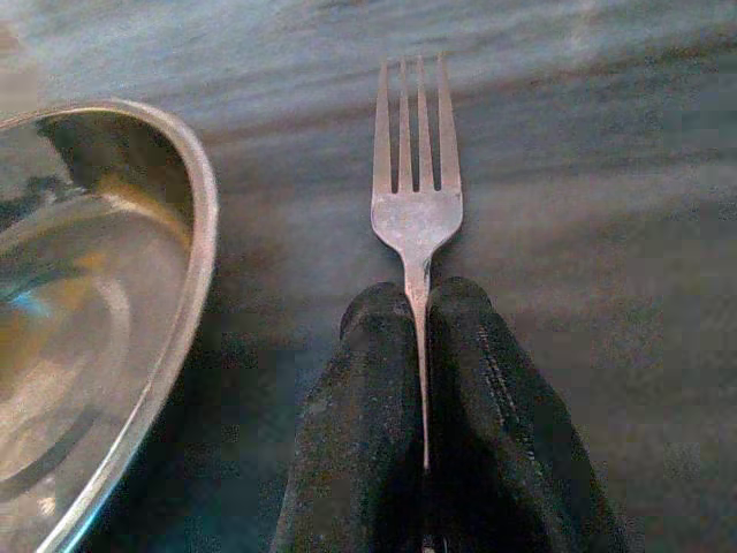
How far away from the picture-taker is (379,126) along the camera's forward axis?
13.9 cm

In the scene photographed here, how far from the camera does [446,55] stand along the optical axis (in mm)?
151

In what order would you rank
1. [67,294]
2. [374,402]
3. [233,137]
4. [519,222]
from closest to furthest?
[374,402] < [519,222] < [67,294] < [233,137]

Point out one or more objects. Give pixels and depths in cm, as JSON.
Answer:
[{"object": "fork", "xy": [416, 217], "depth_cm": 11.8}]

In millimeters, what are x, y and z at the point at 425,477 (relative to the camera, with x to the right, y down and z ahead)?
(9, 36, 80)

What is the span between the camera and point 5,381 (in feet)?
0.416

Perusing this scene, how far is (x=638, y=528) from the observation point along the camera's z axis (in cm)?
7.4

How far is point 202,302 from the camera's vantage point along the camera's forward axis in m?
0.079

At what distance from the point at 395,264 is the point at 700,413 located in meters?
0.067

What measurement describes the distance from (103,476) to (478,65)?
0.460ft

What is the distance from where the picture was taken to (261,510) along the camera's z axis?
0.091 meters

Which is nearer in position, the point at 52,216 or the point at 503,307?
the point at 503,307

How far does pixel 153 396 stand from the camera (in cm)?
7.1

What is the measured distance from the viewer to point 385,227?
12.0 centimetres

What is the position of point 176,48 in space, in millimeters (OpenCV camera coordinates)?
(-88, -100, 211)

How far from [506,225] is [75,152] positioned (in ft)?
0.426

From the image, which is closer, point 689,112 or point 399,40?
point 689,112

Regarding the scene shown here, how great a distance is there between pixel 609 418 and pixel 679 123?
75mm
